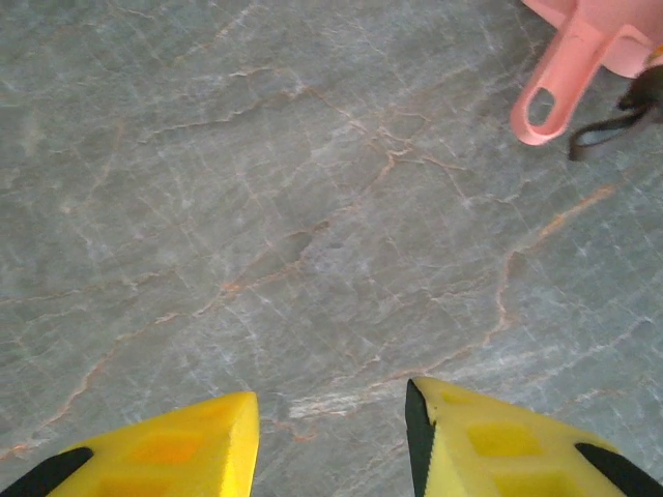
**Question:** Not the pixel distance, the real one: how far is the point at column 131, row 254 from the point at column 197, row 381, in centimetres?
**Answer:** 8.6 cm.

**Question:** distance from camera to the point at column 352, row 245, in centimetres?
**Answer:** 24.3 cm.

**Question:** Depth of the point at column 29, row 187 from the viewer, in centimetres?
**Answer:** 23.5 cm.

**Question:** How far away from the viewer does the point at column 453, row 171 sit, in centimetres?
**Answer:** 24.3 cm.

